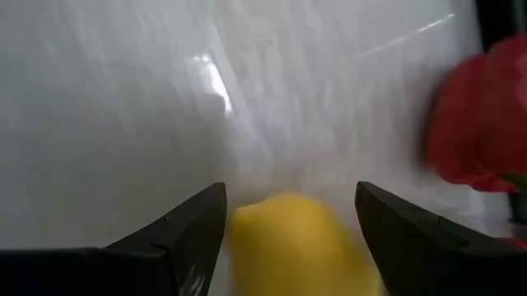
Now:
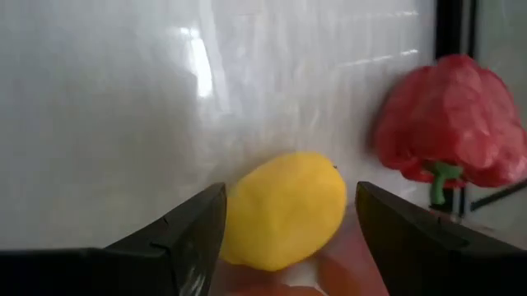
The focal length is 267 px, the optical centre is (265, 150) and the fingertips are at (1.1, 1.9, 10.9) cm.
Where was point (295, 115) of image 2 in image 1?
[330, 143]
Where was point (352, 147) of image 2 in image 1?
[404, 163]
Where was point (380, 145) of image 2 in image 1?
[438, 157]
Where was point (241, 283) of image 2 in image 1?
out of view
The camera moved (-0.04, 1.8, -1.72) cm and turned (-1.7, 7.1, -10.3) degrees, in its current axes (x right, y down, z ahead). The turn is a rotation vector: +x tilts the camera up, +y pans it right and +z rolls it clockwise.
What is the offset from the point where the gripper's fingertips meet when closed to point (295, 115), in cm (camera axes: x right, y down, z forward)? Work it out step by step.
In image 1: (330, 143)
Lens distortion: small
Corrected for the turn = (330, 143) rotated by (1.7, -7.1, 10.3) degrees = (297, 144)
Disparity in y = 144 − 115 = 29 px
Pixels from centre = 144 − 150 = -6 px
Depth = (focal length × move down − pixels from centre × move ahead) / disparity = (267 × 1.8 − (-6) × (-1.72)) / 29 = (480.6 − 10.32) / 29 = 470.28 / 29 = 16.2 cm
Right of the camera = (x − centre x) × depth / focal length = (295 − 265) × 16.2 / 267 = 1.8 cm
Down from the camera = (y − centre y) × depth / focal length = (115 − 150) × 16.2 / 267 = -2.1 cm
Offset = (right, down, depth) − fingertips = (1.8, -2.1, 16.2) − (1.1, 1.9, 10.9) = (0.7, -4.0, 5.3) cm
Between the fingers? no
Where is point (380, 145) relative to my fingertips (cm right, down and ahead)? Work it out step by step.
In image 1: (438, 157)
Lens distortion: small
Corrected for the turn = (438, 157) rotated by (1.7, -7.1, 10.3) degrees = (391, 175)
Disparity in y = 175 − 145 = 30 px
Pixels from centre = 175 − 150 = 25 px
Depth = (focal length × move down − pixels from centre × move ahead) / disparity = (267 × 1.8 − 25 × (-1.72)) / 30 = (480.6 − (-43)) / 30 = 523.6 / 30 = 17.5 cm
Right of the camera = (x − centre x) × depth / focal length = (380 − 265) × 17.5 / 267 = 7.5 cm
Down from the camera = (y − centre y) × depth / focal length = (145 − 150) × 17.5 / 267 = -0.3 cm
Offset = (right, down, depth) − fingertips = (7.5, -0.3, 17.5) − (1.1, 1.9, 10.9) = (6.4, -2.2, 6.6) cm
Between the fingers? no
